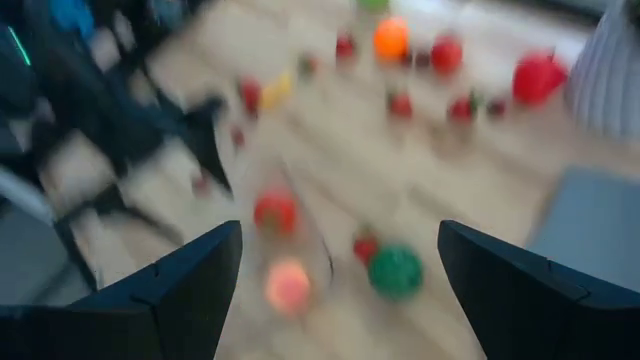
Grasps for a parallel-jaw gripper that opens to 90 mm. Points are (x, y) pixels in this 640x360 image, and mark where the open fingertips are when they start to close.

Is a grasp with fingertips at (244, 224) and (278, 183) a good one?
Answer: No

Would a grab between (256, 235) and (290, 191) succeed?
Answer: Yes

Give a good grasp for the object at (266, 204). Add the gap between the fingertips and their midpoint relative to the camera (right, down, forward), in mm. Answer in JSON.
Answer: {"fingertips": [[264, 246], [289, 185]], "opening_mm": 88, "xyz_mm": [-54, 48, 431]}

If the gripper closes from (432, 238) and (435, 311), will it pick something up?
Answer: No

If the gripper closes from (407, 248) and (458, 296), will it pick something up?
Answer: No

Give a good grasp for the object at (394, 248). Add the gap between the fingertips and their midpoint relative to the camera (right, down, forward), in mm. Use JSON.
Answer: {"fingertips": [[363, 287], [429, 258]], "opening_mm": 80, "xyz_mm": [86, 105, 362]}

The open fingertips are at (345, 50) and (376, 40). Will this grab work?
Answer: No

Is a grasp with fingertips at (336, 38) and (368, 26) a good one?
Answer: No

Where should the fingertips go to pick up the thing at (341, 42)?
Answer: [[331, 55], [362, 46]]

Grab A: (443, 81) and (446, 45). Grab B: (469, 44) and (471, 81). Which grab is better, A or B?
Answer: A

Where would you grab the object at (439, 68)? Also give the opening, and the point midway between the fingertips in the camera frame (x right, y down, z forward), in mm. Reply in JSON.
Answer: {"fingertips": [[423, 62], [469, 63]], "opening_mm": 62, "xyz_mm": [182, -165, 464]}

